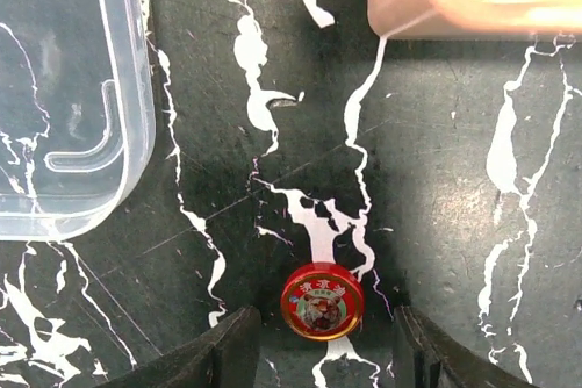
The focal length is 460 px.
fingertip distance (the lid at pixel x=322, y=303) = 0.8 cm
